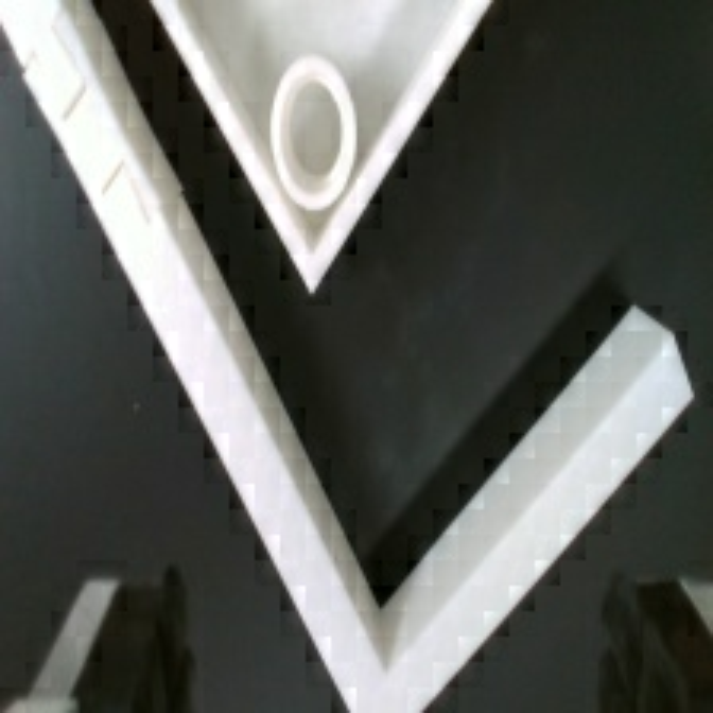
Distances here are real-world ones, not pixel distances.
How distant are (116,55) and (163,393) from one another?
8.4cm

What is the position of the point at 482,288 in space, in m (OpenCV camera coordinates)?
(0.057, -0.017, 0.236)

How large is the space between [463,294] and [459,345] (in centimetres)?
1.4

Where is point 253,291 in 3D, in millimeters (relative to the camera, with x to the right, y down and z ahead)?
(-50, -15, 230)

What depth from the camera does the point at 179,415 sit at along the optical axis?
0.775 feet

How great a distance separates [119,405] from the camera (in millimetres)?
234

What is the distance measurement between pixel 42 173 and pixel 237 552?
128 mm

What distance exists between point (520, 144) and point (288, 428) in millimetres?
128

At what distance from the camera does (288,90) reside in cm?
19.1

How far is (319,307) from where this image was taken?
0.764 feet

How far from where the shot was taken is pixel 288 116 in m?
0.197

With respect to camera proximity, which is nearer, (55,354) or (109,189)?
(109,189)

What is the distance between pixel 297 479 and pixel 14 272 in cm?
13.5

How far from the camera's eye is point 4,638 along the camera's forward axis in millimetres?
248

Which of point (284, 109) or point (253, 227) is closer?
point (284, 109)

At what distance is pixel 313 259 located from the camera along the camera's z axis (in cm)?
19.7

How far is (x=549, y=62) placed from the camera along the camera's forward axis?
0.222 meters

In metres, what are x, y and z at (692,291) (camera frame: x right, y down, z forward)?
(0.159, -0.016, 0.243)

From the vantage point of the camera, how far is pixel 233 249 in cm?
22.7

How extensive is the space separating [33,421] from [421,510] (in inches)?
7.25

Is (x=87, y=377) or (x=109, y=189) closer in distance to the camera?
(x=109, y=189)
